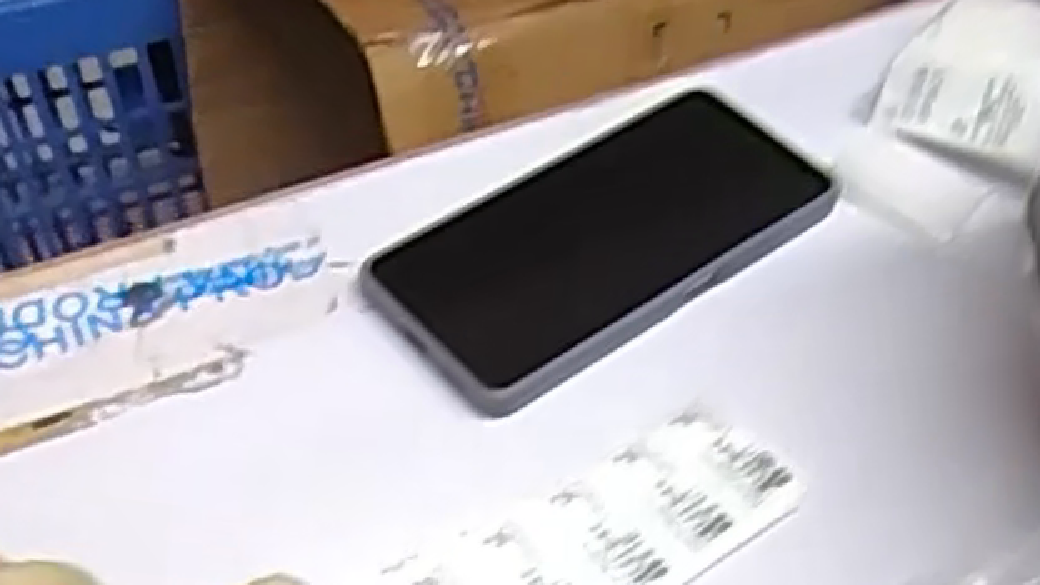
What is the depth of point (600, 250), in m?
0.44
